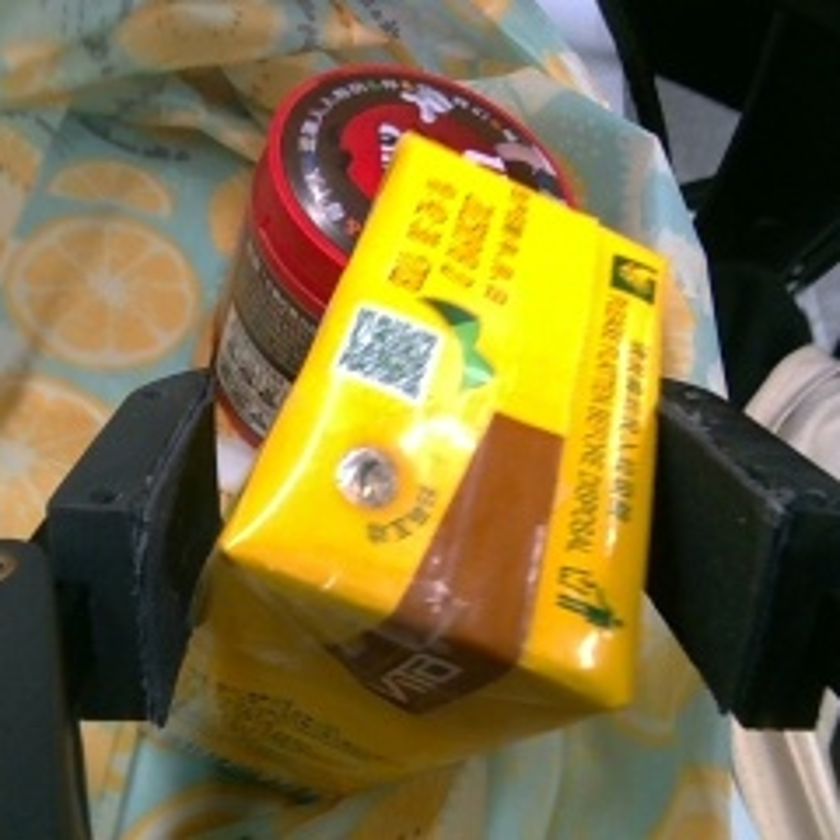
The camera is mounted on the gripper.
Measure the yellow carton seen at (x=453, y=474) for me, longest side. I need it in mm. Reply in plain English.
Somewhere around 79 mm.
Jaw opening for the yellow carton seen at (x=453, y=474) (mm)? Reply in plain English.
Close to 39 mm.
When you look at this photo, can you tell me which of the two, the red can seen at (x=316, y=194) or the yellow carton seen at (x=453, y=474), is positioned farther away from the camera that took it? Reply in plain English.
The red can sits farther back.
